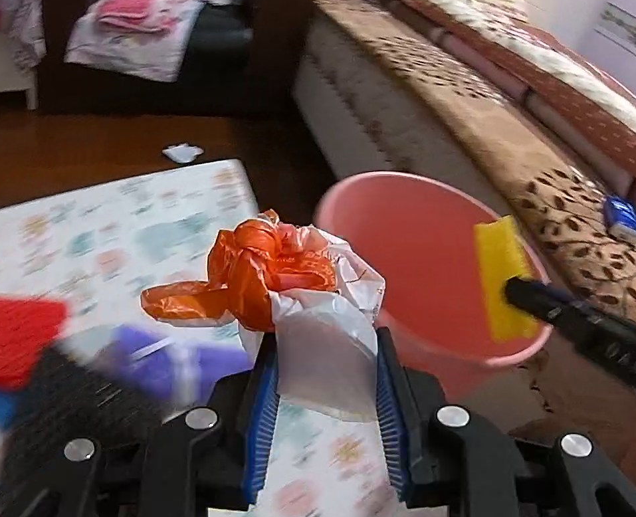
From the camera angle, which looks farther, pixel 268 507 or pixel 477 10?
pixel 477 10

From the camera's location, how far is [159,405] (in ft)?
0.706

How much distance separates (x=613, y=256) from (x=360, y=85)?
2.458 ft

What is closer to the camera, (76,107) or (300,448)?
(300,448)

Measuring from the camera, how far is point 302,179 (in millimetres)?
1279

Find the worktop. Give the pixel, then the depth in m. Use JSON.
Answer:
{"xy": [133, 214], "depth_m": 0.315}

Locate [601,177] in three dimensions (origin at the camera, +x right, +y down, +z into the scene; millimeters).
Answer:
(542, -149, 638)

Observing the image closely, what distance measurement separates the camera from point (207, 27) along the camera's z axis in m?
1.147

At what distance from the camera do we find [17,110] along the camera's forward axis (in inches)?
45.41

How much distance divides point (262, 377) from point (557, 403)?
583 millimetres

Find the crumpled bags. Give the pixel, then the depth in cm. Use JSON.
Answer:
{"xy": [306, 294], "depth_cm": 10.8}

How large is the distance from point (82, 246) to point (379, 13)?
127.2 centimetres

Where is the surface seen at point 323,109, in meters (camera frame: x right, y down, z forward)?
(0.015, -0.460, 1.208)

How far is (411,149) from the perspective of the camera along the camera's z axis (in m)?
0.813

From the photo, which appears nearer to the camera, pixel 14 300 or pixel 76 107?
pixel 14 300

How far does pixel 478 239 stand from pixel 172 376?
7.97 inches

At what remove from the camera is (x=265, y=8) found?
113.6 centimetres

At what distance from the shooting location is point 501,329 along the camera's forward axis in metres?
0.239

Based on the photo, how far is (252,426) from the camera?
7.6cm
